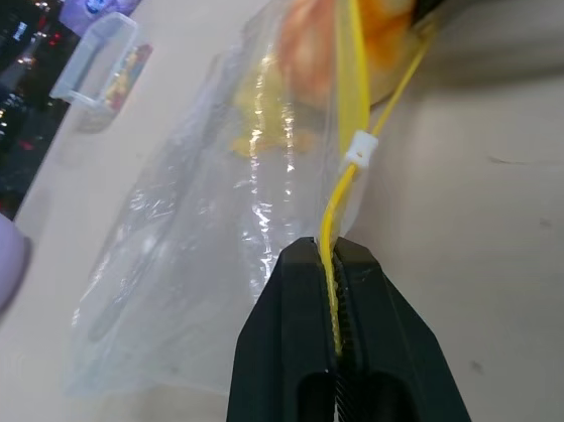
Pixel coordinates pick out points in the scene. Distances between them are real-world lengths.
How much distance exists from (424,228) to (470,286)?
0.025 m

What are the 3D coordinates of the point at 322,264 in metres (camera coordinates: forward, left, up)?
(0.079, -0.008, -0.011)

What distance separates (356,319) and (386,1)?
0.114 metres

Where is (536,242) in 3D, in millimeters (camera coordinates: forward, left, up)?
(107, -69, -9)

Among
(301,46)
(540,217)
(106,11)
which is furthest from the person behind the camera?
(106,11)

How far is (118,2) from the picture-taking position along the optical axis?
0.530 metres

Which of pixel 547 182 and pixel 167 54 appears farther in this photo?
pixel 167 54

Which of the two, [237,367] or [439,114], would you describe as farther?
[439,114]

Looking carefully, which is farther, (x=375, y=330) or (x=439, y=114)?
(x=439, y=114)

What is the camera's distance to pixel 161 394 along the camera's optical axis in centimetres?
18.1

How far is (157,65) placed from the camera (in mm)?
377

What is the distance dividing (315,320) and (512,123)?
10.1 centimetres

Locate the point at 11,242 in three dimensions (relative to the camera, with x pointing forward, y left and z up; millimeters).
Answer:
(365, 252, -29)

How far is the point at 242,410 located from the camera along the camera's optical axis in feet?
0.184

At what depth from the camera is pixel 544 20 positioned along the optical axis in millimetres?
131

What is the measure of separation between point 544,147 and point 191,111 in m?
0.215

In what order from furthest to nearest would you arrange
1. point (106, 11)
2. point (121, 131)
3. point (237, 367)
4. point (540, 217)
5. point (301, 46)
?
point (106, 11) > point (121, 131) > point (301, 46) > point (540, 217) > point (237, 367)

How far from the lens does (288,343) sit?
0.202ft

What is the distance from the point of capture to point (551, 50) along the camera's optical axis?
12.5cm

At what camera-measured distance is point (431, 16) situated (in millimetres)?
162

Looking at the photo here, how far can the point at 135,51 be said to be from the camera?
1.381ft
